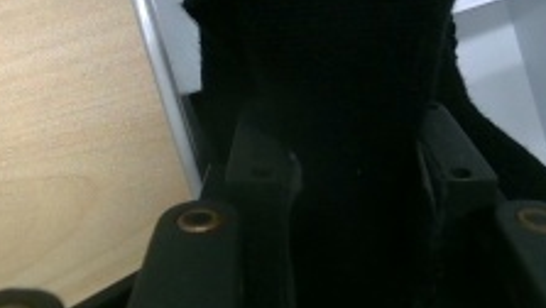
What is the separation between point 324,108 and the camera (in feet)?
0.270

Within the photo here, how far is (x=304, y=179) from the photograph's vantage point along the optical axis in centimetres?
8.9

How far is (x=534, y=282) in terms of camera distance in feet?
0.196

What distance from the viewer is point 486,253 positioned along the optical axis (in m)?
0.076

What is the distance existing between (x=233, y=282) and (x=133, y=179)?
0.426ft

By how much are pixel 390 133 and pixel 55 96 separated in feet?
0.429

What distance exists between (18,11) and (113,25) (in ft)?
0.100

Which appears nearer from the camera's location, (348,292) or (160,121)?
(348,292)

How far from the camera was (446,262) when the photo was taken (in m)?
0.081

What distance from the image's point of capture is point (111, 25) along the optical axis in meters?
0.177

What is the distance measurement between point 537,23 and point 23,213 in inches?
7.31

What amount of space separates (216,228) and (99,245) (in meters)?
0.127

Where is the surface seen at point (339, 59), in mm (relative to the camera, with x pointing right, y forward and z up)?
(10, 77, 14)

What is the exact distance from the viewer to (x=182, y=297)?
0.196ft

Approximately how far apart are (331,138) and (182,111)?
0.025 m

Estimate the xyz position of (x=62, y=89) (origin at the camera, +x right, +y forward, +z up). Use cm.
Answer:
(-7.0, 17.7, 2.2)

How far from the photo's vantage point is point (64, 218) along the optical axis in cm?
18.3

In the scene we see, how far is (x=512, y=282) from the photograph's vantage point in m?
0.065

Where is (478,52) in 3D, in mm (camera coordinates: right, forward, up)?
(76, 190, 37)
